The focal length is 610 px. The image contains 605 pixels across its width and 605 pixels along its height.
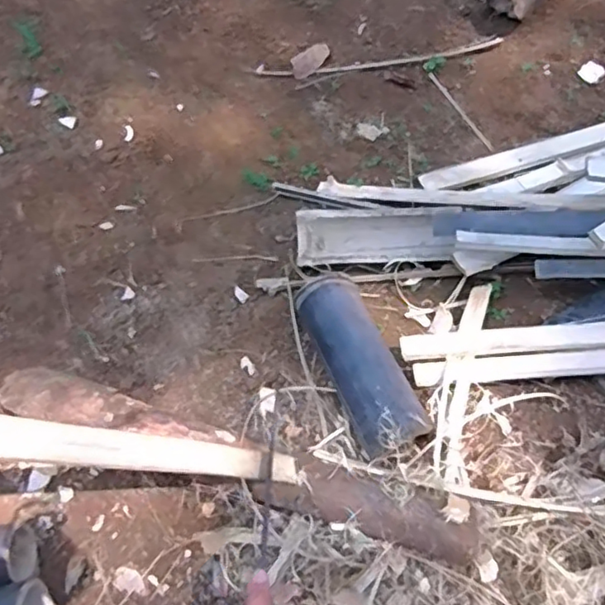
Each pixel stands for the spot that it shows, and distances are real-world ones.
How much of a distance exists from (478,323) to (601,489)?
241 mm

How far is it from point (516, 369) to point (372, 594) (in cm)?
31.4

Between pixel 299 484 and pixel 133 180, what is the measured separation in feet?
1.949

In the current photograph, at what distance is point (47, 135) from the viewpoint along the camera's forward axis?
3.575ft

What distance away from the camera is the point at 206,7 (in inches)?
48.71

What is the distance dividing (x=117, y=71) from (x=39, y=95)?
0.484ft

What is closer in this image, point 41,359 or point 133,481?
point 133,481

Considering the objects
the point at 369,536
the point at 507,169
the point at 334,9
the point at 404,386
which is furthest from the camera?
the point at 334,9

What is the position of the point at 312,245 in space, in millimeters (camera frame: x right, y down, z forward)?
(16, -85, 905)

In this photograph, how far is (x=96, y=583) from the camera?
71.1 centimetres

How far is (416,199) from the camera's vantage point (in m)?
0.929

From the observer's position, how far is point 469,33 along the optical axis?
1.140 meters

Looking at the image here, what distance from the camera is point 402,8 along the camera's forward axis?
119.1 cm

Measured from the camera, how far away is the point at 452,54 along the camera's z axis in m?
1.124

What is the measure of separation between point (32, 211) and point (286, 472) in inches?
24.53

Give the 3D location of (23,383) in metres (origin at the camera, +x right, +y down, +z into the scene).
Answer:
(-0.352, 0.102, 0.802)

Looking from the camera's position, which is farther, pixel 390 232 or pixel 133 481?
pixel 390 232

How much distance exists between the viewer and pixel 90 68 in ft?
3.826

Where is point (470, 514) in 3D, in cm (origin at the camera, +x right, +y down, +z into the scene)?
(18.6, 23.4, 67.7)

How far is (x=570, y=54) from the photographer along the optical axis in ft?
3.646

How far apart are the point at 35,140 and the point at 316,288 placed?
608 mm

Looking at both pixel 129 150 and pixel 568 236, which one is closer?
pixel 568 236

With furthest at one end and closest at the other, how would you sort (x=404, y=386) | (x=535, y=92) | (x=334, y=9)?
(x=334, y=9) > (x=535, y=92) > (x=404, y=386)
